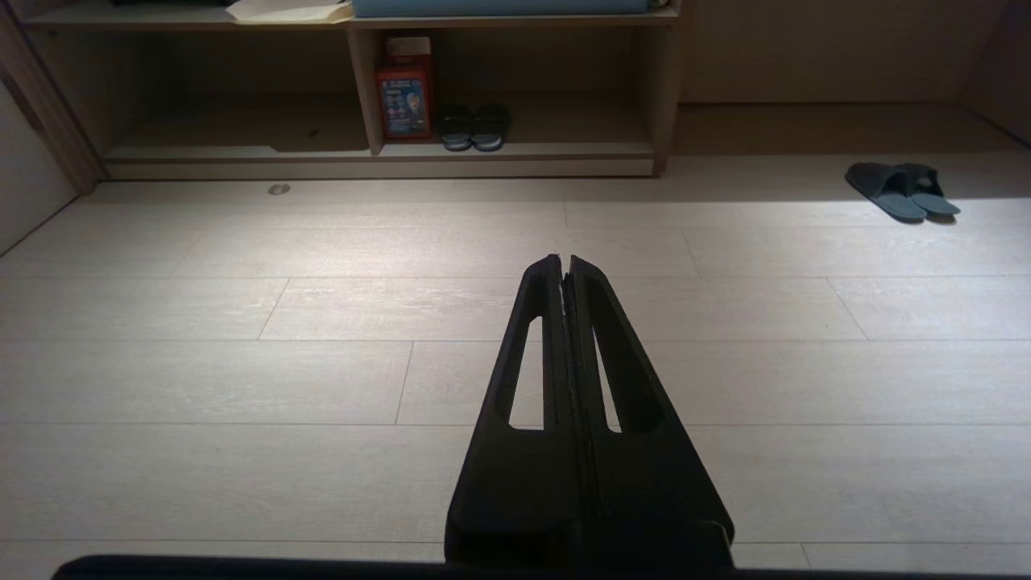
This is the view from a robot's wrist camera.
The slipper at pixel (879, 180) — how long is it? It's 0.23 metres long.
